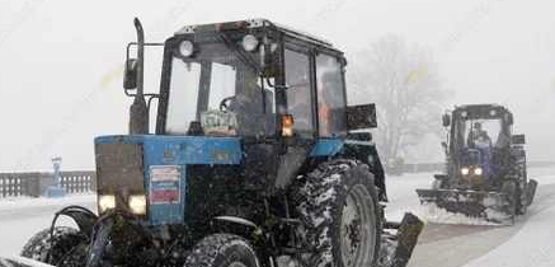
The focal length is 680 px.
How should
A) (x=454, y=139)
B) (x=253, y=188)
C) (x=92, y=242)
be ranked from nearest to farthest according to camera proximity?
(x=92, y=242), (x=253, y=188), (x=454, y=139)

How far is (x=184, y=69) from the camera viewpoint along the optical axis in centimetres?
623

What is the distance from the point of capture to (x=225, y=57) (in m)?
6.09

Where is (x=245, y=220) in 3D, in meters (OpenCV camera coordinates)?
(-0.24, 0.67, 5.22)

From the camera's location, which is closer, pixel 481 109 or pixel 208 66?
pixel 208 66

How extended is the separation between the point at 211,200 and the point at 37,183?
60.3 feet

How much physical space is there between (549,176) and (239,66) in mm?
37089

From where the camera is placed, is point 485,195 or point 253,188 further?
point 485,195

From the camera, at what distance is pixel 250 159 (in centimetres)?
568

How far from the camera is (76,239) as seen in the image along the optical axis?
210 inches

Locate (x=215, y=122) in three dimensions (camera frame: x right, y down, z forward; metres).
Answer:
(-0.54, -0.09, 5.85)

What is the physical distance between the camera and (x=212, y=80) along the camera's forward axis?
618cm

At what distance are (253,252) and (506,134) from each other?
473 inches

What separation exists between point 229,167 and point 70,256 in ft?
4.75

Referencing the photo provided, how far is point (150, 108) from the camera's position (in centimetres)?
612

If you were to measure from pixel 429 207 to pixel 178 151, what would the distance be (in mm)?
10160

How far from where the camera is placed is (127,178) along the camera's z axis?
4857 mm

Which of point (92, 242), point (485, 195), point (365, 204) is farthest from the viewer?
point (485, 195)

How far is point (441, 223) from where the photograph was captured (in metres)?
13.8

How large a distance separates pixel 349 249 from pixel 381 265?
1.88 ft

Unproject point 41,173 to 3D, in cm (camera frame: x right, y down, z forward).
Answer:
(-795, 134, 2248)

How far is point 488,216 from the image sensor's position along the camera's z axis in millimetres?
13552

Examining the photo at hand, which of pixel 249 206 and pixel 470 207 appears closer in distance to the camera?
pixel 249 206
